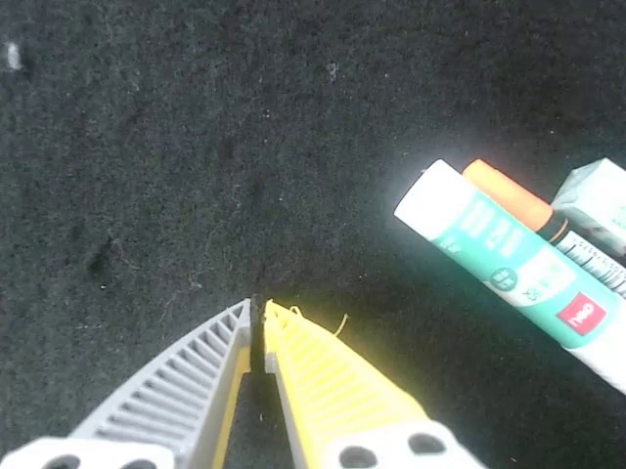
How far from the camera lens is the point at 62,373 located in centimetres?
14.7

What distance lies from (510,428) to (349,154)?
99 millimetres

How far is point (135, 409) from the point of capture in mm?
86

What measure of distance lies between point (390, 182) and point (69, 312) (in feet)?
0.372

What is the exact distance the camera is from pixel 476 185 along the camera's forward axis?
0.132 metres

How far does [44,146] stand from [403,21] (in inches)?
4.96

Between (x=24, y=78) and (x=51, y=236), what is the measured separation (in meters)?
0.055

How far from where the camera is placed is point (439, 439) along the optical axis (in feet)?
0.242

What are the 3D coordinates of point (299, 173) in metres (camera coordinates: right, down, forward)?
(-0.001, -0.018, 0.145)

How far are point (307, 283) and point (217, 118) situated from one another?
62mm

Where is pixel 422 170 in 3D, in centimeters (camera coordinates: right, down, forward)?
(3.8, -1.8, 14.1)

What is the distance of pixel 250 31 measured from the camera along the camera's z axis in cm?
14.6

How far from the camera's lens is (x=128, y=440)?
0.077m

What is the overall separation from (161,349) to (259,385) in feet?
0.114

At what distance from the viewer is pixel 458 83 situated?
0.466 ft

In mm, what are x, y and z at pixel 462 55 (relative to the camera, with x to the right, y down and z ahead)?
(51, -55, 142)

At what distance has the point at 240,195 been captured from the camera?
5.74 inches

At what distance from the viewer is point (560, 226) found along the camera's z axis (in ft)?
0.426
